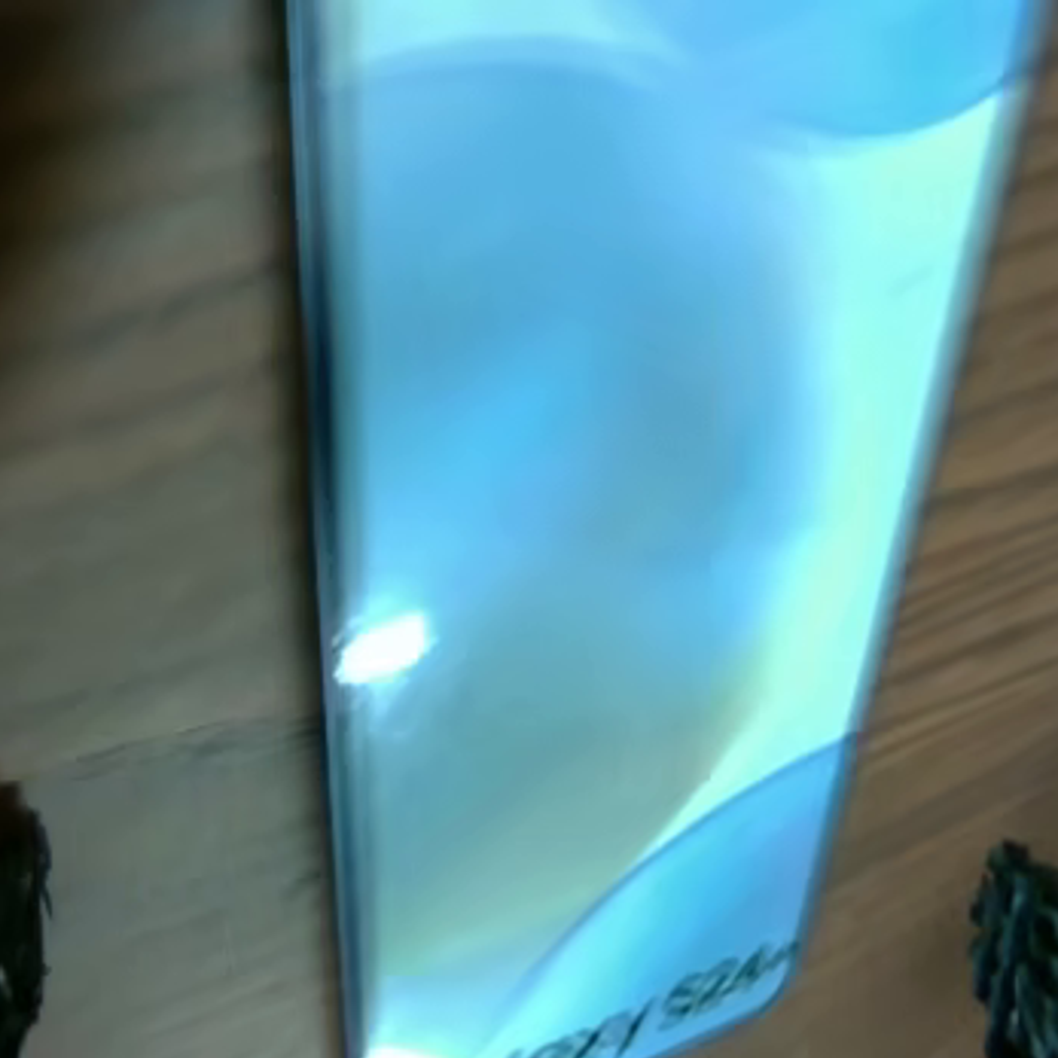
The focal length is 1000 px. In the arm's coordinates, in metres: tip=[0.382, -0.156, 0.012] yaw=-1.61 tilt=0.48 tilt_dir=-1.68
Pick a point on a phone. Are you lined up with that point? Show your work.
Phone: pixel (647, 196)
Where the gripper would land: (438, 794)
Error right in the picture: about 0.022 m
Error up in the picture: about 0.062 m
Picture right, in the arm's axes = (cos(yaw), sin(yaw)) = (cos(-1.61), sin(-1.61)) = (-0.039, -0.999)
Picture up, in the arm's axes = (-sin(yaw), cos(yaw)) = (0.999, -0.039)
Move = error right * picture right + error up * picture up = 0.022 * (-0.039, -0.999) + 0.062 * (0.999, -0.039) = (0.061, -0.024) m
Target = tip + move = (0.382, -0.156) + (0.061, -0.024) = (0.443, -0.180) m
Length of the move = sqrt(0.061^2 + (-0.024)^2) = 0.066 m
Lined up (within 0.02 m)? 0.066 >= 0.02, so no
